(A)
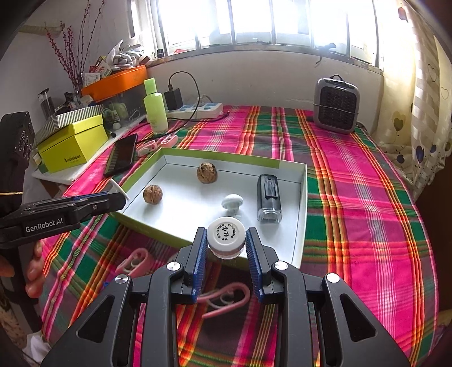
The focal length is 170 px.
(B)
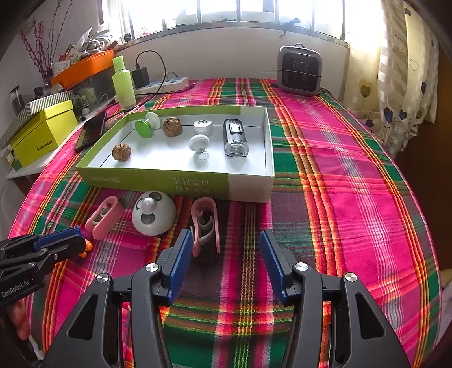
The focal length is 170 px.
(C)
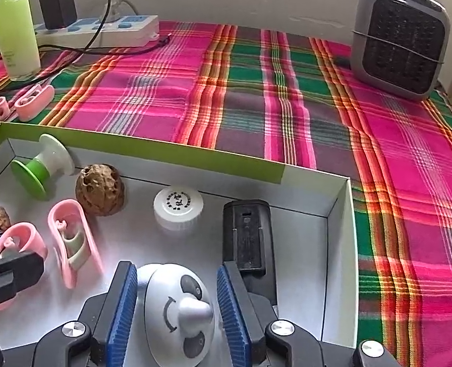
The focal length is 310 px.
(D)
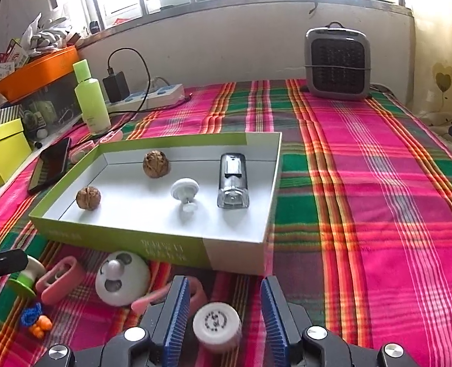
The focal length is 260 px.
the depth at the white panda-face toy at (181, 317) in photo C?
10.5 centimetres
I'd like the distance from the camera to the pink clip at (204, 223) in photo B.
14.7 centimetres
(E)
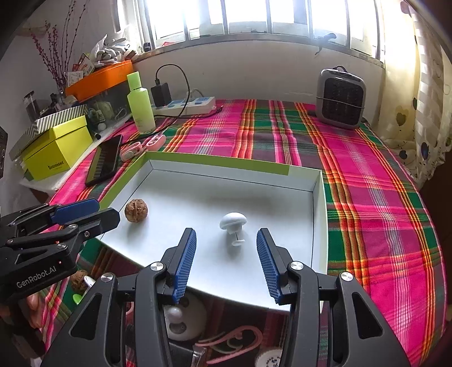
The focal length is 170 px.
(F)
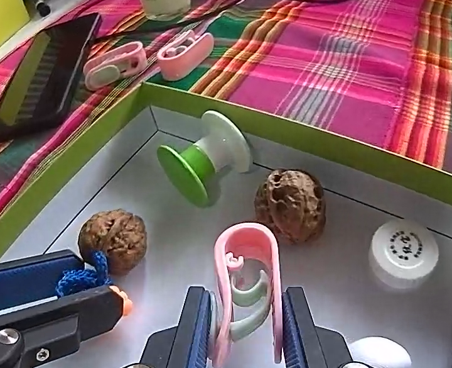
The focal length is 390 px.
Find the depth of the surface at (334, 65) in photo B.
45.2 centimetres
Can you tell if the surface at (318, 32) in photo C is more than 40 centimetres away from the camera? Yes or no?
yes
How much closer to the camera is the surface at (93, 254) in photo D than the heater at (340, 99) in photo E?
6.4 centimetres
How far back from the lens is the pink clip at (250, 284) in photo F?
12.8 centimetres
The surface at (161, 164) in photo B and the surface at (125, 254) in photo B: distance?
11.9 centimetres
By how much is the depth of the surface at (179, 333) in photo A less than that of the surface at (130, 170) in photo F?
9.0 centimetres
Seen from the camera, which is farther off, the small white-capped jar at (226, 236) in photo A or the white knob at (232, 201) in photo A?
the white knob
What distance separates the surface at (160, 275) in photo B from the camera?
7.2 centimetres
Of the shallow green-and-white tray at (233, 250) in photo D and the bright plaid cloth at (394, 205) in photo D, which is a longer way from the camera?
the bright plaid cloth
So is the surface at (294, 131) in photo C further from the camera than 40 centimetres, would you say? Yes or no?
no
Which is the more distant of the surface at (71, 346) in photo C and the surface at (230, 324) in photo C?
the surface at (230, 324) in photo C
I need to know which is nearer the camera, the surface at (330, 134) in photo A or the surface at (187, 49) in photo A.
the surface at (330, 134) in photo A
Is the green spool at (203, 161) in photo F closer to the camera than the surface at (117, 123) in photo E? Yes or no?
yes
